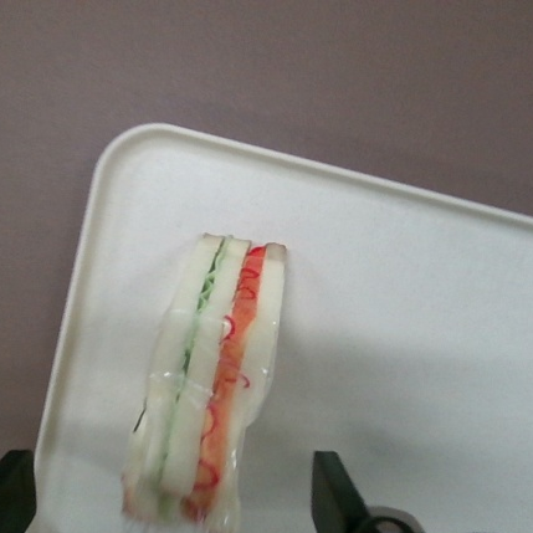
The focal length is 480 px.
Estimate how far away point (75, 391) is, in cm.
27.8
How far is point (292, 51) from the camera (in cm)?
25.2
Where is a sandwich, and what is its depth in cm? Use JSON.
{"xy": [206, 387], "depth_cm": 19.4}
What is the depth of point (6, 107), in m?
0.263
